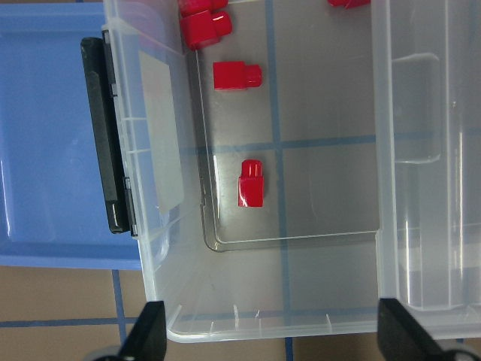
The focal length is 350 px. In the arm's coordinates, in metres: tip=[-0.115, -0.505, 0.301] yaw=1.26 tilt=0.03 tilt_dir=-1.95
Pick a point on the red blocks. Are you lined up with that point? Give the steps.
Red blocks: at (252, 183)
Where the gripper would land: (261, 203)
Offset right in the picture ≈ -0.011 m
Offset up in the picture ≈ 0.026 m
Picture right, in the arm's axes = (cos(yaw), sin(yaw)) = (cos(1.26), sin(1.26)) = (0.306, 0.952)
Picture up, in the arm's axes = (-sin(yaw), cos(yaw)) = (-0.952, 0.306)
Move = offset right × picture right + offset up × picture up = -0.011 × (0.306, 0.952) + 0.026 × (-0.952, 0.306) = (-0.028, -0.003) m
Goal = tip + move = (-0.115, -0.505) + (-0.028, -0.003) = (-0.143, -0.508) m
Length of the move = √((-0.028)² + (-0.003)²) = 0.028 m
Lined up (within 0.02 m)? 0.028 ≥ 0.02, so no
